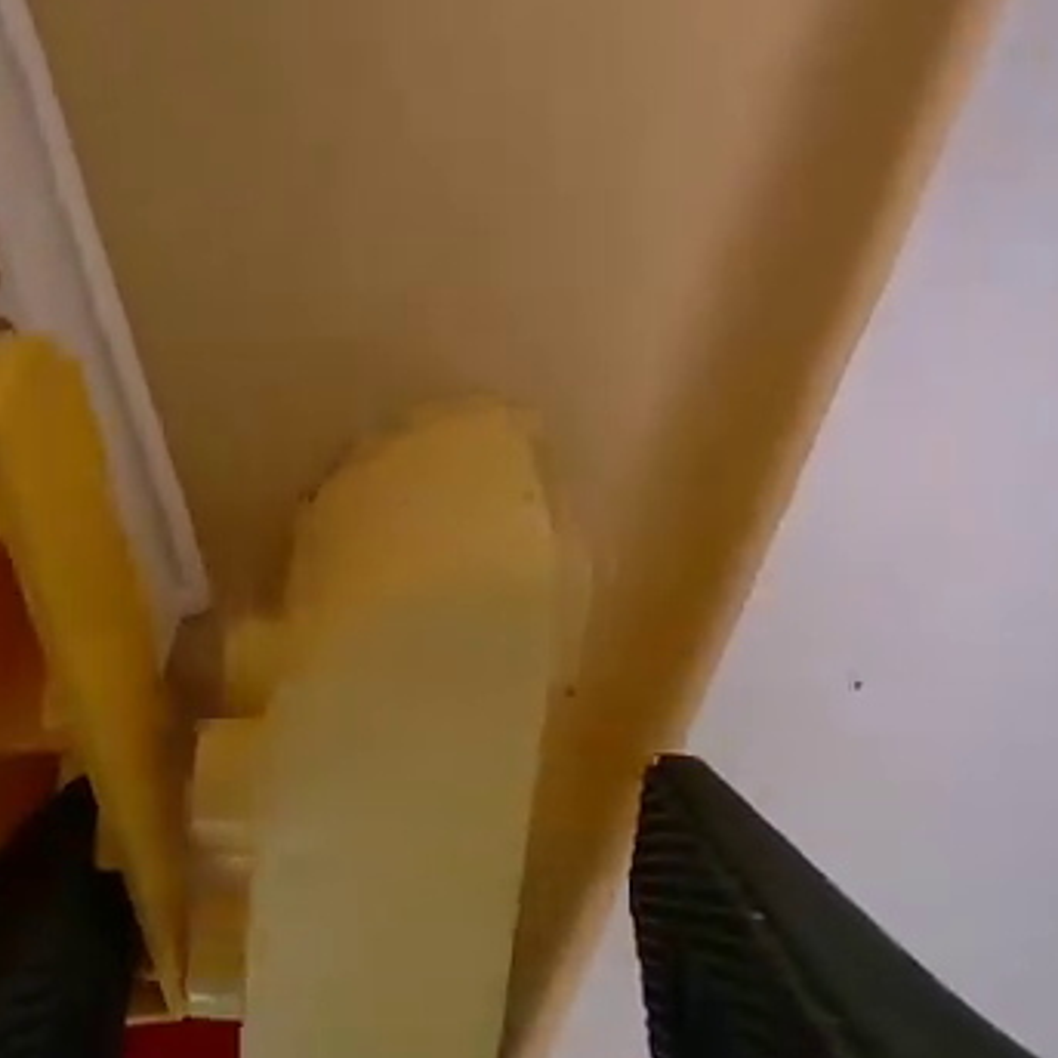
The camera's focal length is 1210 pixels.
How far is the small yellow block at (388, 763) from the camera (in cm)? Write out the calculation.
Real size: about 1.8 cm
Endpoints: (260, 743), (534, 786)
Apparent size = sqrt((534 - 260)^2 + (786 - 743)^2) = 277 px
Distance = focal length * real size / apparent size = 1210 * 1.8 / 277 = 7.9 cm
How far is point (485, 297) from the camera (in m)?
0.103
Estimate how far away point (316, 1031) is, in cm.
8.9
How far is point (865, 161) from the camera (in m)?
0.098
